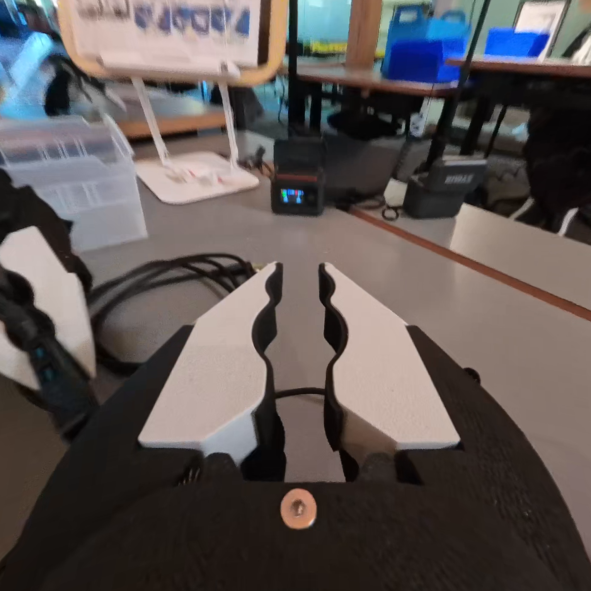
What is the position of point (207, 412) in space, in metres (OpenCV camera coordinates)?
(-0.020, 0.026, 0.070)

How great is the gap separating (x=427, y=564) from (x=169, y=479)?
45 mm

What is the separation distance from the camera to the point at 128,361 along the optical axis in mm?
245

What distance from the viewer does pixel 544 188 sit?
1.33m

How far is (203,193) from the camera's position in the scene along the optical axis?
49.0cm

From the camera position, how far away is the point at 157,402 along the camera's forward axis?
7.3cm

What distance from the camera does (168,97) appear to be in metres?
0.94

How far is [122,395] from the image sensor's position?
0.246 ft

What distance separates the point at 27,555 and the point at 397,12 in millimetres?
2371

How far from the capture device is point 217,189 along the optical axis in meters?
0.50

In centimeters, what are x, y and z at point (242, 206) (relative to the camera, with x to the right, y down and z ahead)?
(-7.9, -13.4, 46.7)

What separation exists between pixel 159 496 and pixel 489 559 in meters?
0.05

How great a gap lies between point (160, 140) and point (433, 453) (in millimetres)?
656

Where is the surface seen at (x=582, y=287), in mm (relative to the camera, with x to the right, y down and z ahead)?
(314, -10, 335)

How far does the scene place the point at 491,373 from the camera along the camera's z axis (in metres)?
0.24

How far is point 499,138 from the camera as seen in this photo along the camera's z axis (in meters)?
3.12

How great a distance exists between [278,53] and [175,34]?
14.6 centimetres

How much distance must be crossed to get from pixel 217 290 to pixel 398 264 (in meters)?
0.21
